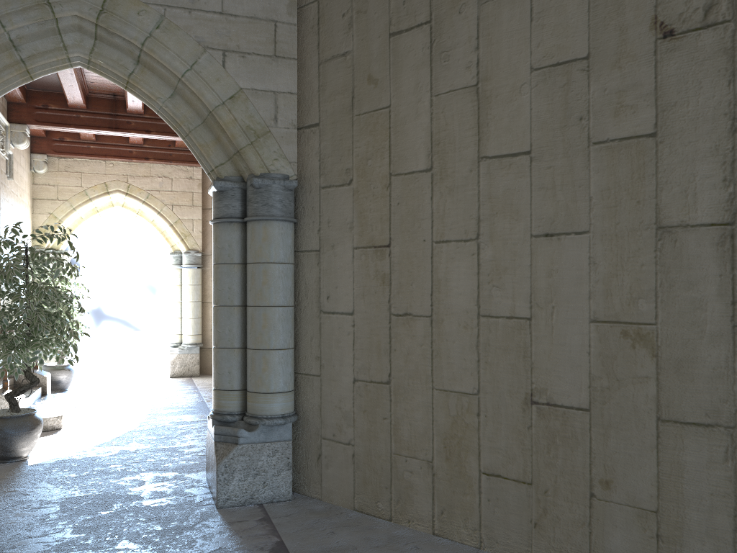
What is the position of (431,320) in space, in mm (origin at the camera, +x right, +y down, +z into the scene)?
(292, 68, 2958)

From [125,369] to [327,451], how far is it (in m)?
7.28

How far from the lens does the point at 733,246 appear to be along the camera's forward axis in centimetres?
212

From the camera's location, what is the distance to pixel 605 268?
7.91 feet

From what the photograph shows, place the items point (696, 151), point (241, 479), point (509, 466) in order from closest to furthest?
point (696, 151), point (509, 466), point (241, 479)

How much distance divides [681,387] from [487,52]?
158cm

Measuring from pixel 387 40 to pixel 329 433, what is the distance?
2024 mm

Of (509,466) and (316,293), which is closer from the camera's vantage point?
(509,466)

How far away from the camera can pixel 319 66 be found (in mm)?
3446

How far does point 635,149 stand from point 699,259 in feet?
1.52

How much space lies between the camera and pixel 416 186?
3.01m

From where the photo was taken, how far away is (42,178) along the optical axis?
27.1ft

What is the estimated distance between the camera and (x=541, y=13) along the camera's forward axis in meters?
2.58

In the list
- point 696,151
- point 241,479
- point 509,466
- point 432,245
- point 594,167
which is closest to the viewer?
point 696,151

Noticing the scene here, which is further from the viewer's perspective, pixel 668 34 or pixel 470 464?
pixel 470 464

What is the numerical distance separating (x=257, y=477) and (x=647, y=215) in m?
2.30

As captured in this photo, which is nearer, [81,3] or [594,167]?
[594,167]

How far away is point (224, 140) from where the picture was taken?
3.42 m

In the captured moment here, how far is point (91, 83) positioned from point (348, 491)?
214 inches

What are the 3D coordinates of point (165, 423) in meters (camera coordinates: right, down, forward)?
(-1.78, 1.03, 5.58)

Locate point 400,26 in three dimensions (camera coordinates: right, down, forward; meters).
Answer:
(0.15, -1.35, 3.07)

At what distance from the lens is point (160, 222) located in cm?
883

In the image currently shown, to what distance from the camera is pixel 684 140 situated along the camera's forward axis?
7.29ft
